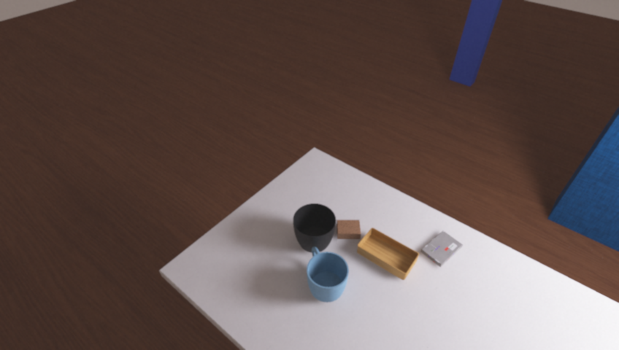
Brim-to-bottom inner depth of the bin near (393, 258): 2.8cm
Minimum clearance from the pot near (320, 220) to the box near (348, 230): 1.4cm
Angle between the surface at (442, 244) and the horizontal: 0°
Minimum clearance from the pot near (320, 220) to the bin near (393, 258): 6.6cm
